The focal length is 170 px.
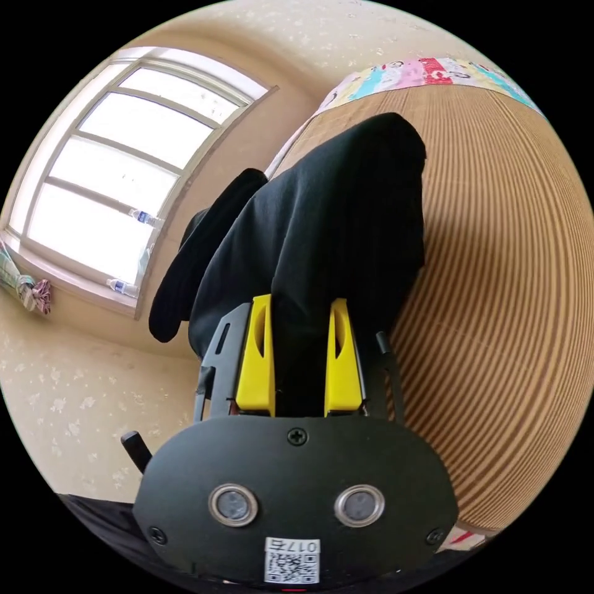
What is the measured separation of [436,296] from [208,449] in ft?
0.620

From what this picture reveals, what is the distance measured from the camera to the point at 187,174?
815 millimetres

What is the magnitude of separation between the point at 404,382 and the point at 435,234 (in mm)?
153

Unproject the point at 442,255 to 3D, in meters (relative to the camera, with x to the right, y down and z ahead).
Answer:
(0.144, -0.048, 0.133)

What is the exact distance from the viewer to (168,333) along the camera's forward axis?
0.864ft

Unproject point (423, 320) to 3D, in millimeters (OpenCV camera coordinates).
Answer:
(115, 15, 135)

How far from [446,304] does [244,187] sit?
0.327 m

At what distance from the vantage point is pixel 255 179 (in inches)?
10.01

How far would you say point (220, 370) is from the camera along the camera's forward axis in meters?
0.071

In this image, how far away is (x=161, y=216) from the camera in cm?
82.7

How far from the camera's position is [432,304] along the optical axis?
0.132 metres

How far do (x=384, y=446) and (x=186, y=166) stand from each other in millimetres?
1463

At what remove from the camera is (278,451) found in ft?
0.132

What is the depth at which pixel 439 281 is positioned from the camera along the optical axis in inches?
5.19

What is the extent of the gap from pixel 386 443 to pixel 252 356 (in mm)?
64

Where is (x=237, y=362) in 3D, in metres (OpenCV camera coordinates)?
(-0.027, 0.027, 0.075)

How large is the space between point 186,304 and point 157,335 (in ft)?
0.265

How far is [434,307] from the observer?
130 millimetres
